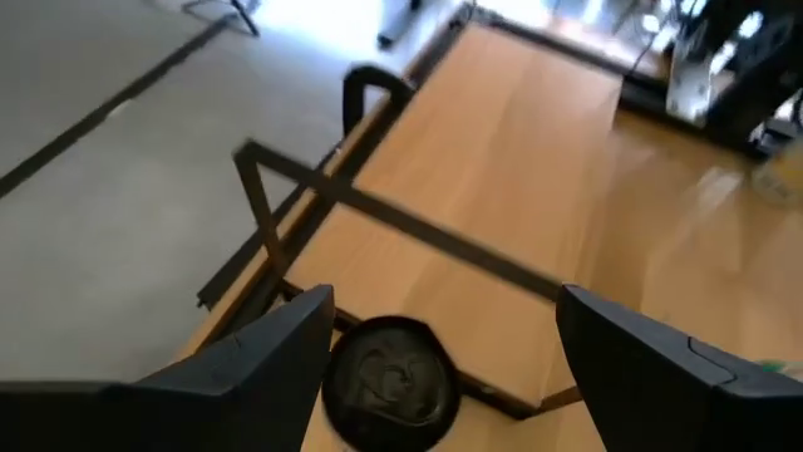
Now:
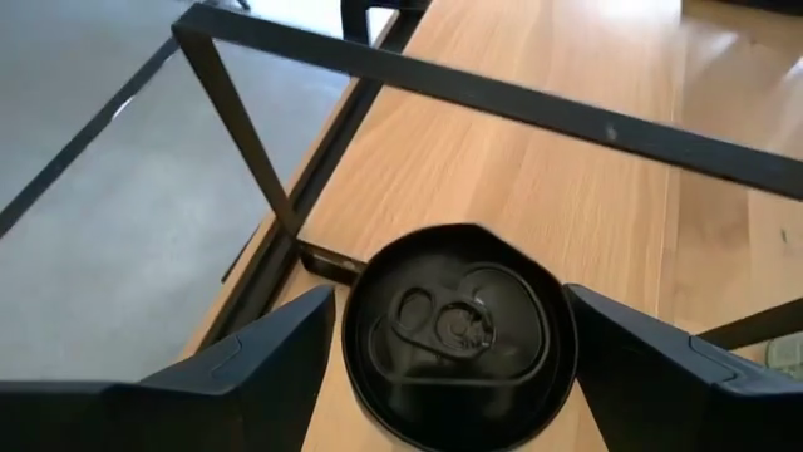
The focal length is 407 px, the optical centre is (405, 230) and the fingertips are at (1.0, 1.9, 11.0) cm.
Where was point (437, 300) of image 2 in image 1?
[386, 361]
